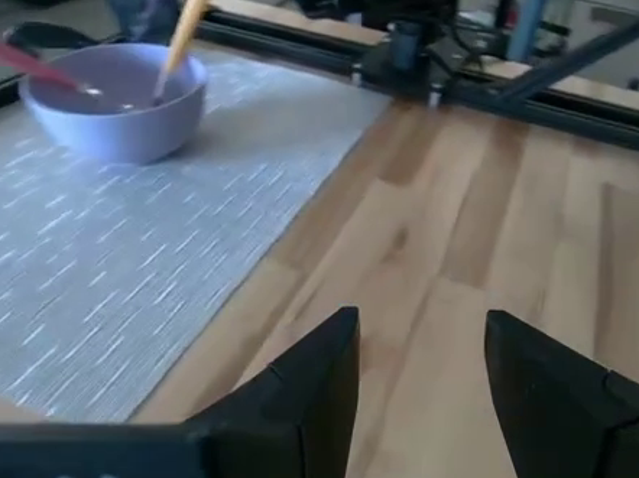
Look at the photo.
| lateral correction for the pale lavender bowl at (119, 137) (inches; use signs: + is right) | -9 |
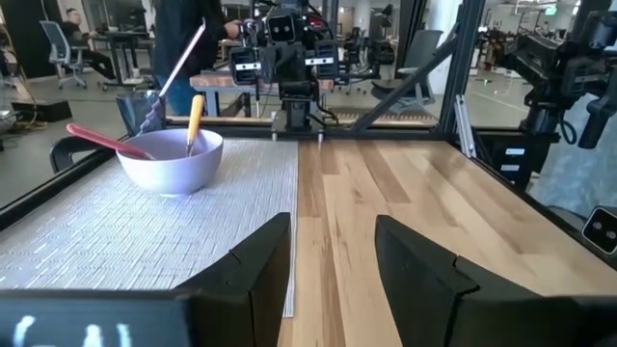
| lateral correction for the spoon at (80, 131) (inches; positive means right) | -12 |
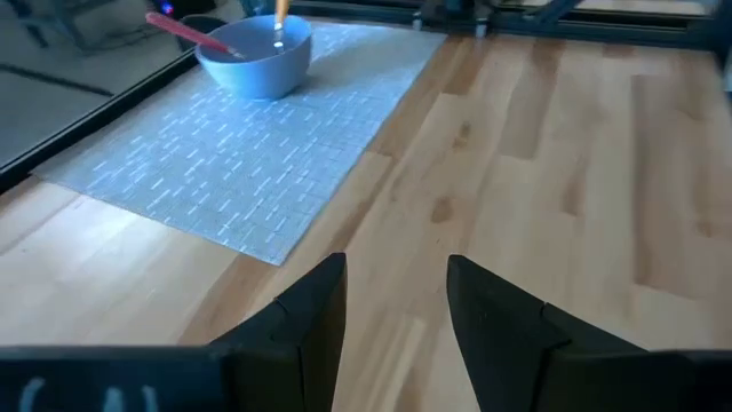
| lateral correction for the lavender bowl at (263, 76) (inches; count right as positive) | -6 |
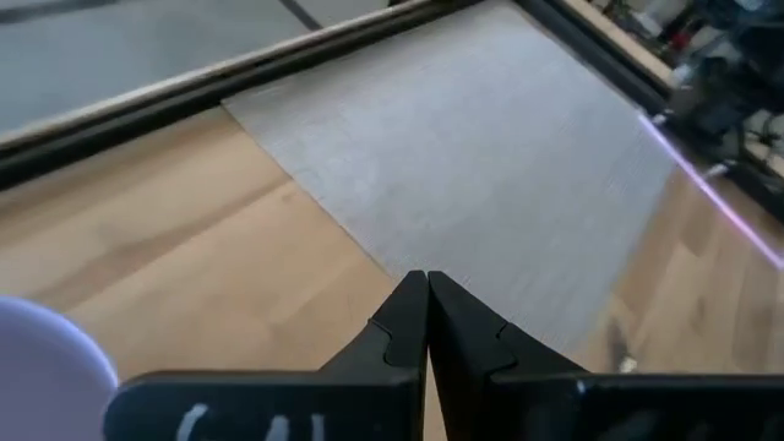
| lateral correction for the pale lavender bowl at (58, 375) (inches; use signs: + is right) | -6 |
